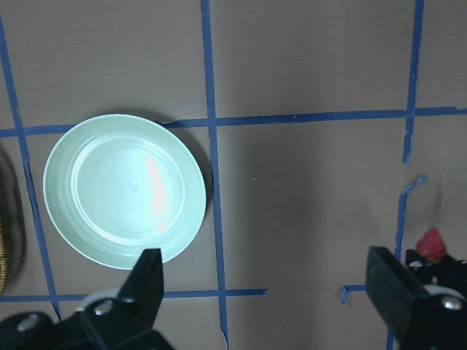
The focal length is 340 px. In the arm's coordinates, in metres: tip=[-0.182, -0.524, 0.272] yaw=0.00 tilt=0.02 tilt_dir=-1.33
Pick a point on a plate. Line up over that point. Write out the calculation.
Plate: at (125, 189)
Spot straight below the gripper: (252, 155)
Error right in the picture ≈ -0.160 m
Error up in the picture ≈ -0.040 m
Picture right, in the arm's axes = (cos(yaw), sin(yaw)) = (cos(0.00), sin(0.00)) = (1.000, 0.000)
Picture up, in the arm's axes = (-sin(yaw), cos(yaw)) = (0.000, 1.000)
Move = error right × picture right + error up × picture up = -0.160 × (1.000, 0.000) + (-0.040) × (0.000, 1.000) = (-0.160, -0.040) m
Target = tip + move = (-0.182, -0.524) + (-0.160, -0.040) = (-0.342, -0.564) m
Length of the move = √((-0.160)² + (-0.040)²) = 0.165 m
Already lined up (within 0.02 m)? 0.165 ≥ 0.02, so no
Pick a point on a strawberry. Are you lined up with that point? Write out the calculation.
Strawberry: at (430, 247)
Spot straight below the gripper: (252, 155)
Error right in the picture ≈ 0.168 m
Error up in the picture ≈ -0.072 m
Picture right, in the arm's axes = (cos(yaw), sin(yaw)) = (cos(0.00), sin(0.00)) = (1.000, 0.000)
Picture up, in the arm's axes = (-sin(yaw), cos(yaw)) = (0.000, 1.000)
Move = error right × picture right + error up × picture up = 0.168 × (1.000, 0.000) + (-0.072) × (0.000, 1.000) = (0.168, -0.072) m
Target = tip + move = (-0.182, -0.524) + (0.168, -0.072) = (-0.014, -0.596) m
Length of the move = √(0.168² + (-0.072)²) = 0.183 m
Lined up (within 0.02 m)? 0.183 ≥ 0.02, so no
